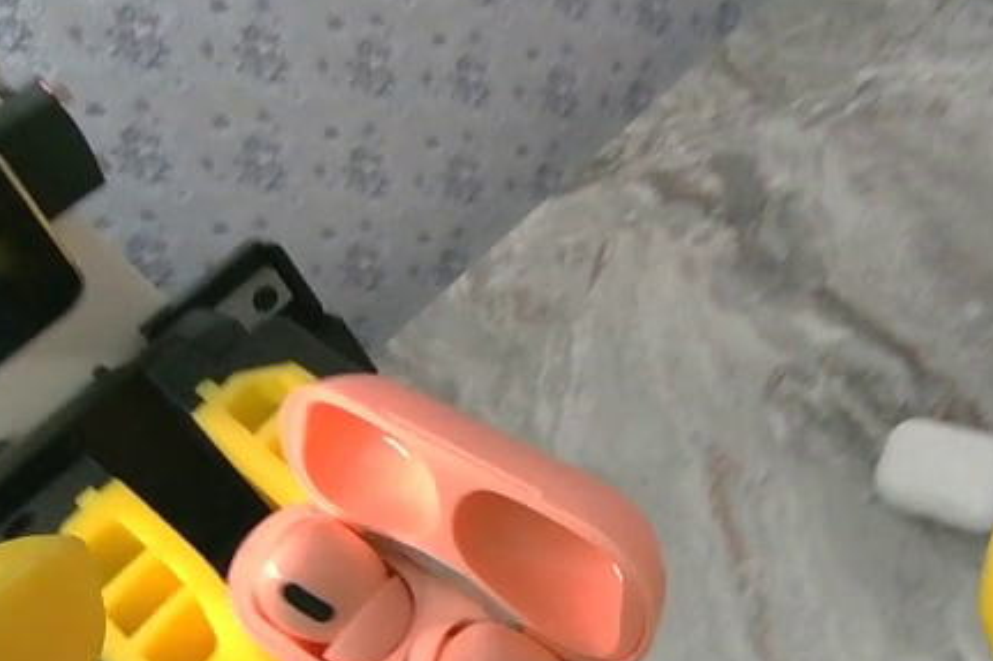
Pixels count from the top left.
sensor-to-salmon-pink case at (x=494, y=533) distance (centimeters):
11.6
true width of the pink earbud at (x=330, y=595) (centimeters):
2.0
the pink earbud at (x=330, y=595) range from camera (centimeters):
12.0
